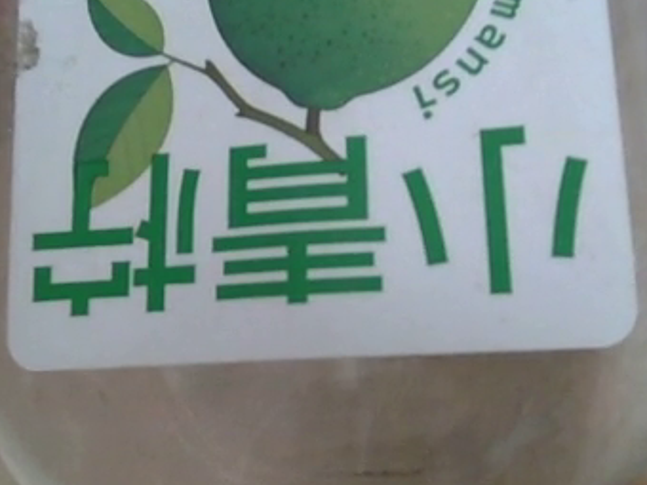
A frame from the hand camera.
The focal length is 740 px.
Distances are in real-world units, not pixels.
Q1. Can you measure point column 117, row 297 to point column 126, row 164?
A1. Roughly 1.1 cm in a straight line.

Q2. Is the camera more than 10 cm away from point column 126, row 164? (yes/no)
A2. No.

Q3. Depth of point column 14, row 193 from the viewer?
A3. It's 6.7 cm away.

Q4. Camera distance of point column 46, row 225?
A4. Point column 46, row 225 sits about 6.5 cm away.

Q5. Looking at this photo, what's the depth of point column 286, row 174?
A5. Depth: 6.1 cm.

